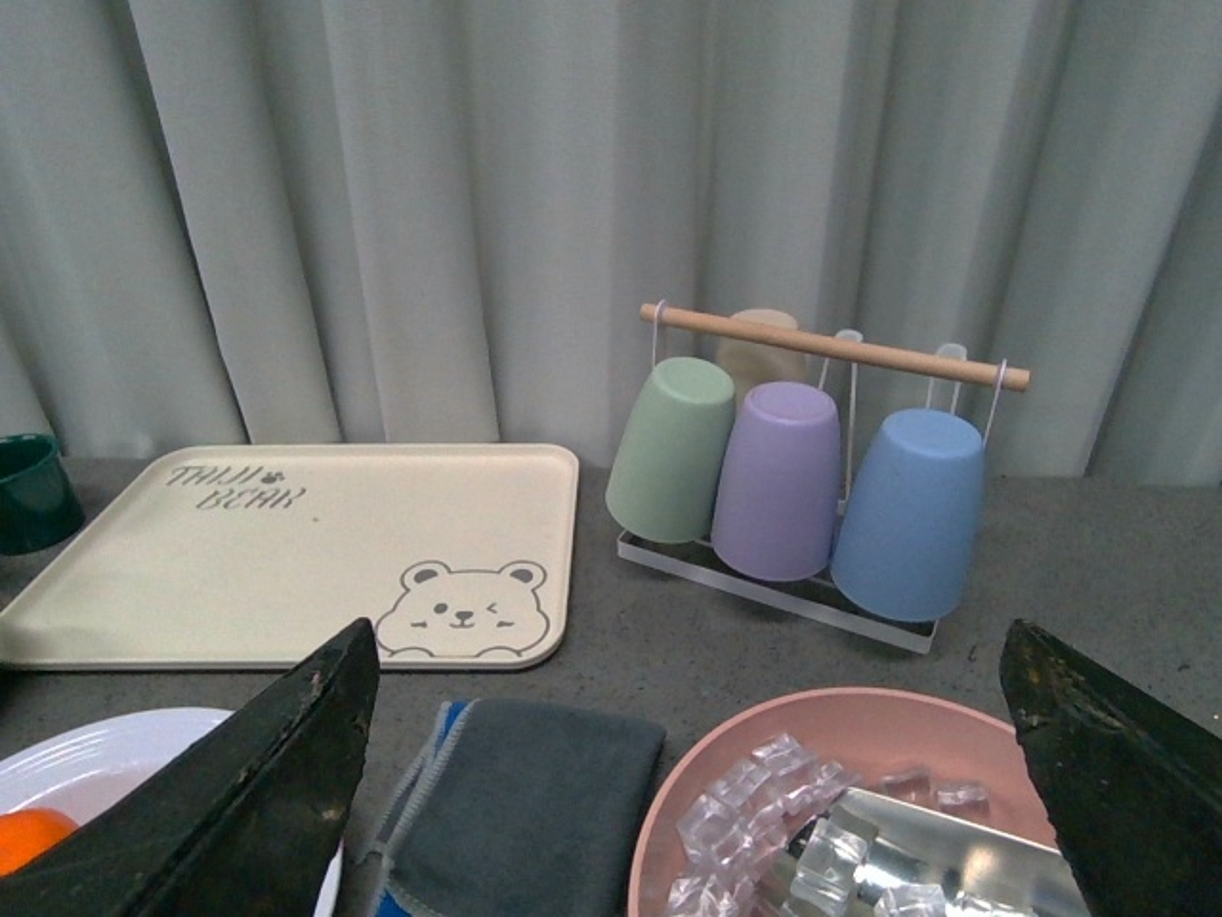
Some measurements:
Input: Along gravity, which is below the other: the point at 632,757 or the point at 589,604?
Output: The point at 589,604
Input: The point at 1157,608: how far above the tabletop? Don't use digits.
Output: Zero centimetres
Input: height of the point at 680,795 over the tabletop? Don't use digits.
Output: Nine centimetres
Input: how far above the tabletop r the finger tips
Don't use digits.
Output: Twenty-eight centimetres
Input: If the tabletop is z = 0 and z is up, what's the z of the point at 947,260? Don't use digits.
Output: Nineteen centimetres
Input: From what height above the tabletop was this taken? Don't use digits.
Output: Thirty-five centimetres
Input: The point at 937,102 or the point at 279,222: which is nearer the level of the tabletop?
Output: The point at 279,222
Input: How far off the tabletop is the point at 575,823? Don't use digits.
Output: Two centimetres
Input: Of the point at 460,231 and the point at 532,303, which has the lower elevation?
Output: The point at 532,303
